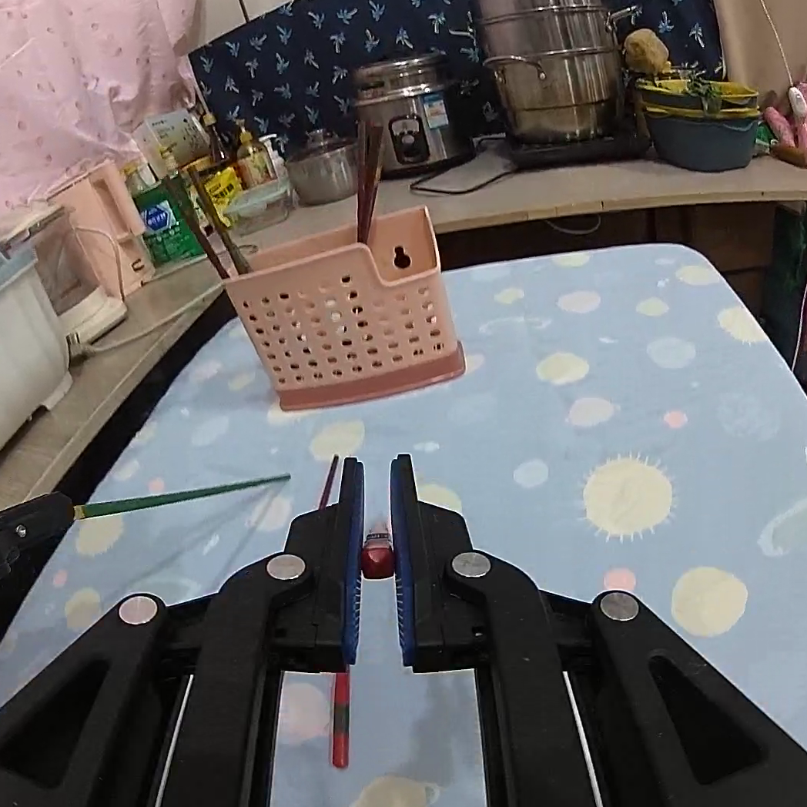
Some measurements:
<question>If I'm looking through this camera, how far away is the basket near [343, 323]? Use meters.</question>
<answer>From where the picture was taken, the basket near [343, 323] is about 0.405 meters away.</answer>
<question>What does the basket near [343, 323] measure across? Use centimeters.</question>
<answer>The basket near [343, 323] is approximately 18.1 centimeters in width.</answer>
